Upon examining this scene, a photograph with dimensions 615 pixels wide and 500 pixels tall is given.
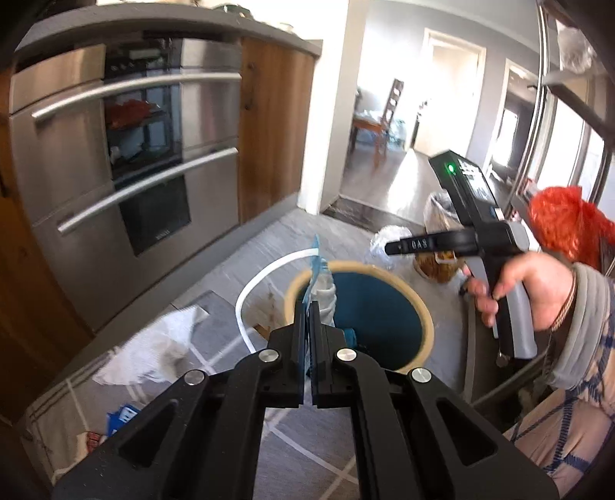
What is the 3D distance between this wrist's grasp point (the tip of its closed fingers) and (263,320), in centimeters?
55.5

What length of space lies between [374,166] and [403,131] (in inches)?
53.18

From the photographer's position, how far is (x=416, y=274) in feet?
2.861

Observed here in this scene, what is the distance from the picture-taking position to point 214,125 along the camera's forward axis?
1.725 feet

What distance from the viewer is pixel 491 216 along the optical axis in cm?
16.6

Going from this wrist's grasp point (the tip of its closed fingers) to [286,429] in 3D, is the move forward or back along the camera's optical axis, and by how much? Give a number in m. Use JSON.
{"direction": "forward", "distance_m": 0.113}

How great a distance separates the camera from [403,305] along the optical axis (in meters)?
0.432

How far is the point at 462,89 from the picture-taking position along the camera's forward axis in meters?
2.329

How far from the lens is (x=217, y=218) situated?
27.65 inches

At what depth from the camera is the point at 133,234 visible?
0.439 metres

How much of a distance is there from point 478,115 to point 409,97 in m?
1.159

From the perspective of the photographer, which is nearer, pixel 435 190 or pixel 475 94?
pixel 435 190

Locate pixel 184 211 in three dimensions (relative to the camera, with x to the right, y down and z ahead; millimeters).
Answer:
(-319, -109, 565)

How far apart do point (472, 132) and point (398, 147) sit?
117.3 cm

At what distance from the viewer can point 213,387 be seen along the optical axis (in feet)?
0.214

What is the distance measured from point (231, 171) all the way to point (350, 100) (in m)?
0.729

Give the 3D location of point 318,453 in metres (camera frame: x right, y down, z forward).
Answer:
(0.018, 0.253, 0.219)

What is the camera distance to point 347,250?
95.2 centimetres

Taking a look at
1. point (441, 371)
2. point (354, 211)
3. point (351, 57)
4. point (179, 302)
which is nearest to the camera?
point (441, 371)

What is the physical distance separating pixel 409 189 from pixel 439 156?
1694 millimetres

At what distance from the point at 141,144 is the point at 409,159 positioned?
2951 millimetres

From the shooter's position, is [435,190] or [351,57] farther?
[435,190]

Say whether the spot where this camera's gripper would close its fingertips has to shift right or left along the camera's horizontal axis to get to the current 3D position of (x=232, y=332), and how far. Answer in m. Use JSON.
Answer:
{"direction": "left", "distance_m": 0.115}

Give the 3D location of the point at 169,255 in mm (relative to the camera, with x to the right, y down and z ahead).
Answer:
(-369, 8, 575)

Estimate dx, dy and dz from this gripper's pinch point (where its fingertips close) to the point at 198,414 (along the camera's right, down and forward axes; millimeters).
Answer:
(-30, 12, -79)

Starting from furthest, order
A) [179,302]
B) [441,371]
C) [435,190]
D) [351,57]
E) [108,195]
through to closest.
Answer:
[435,190]
[351,57]
[179,302]
[441,371]
[108,195]

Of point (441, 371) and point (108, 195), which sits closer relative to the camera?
point (108, 195)
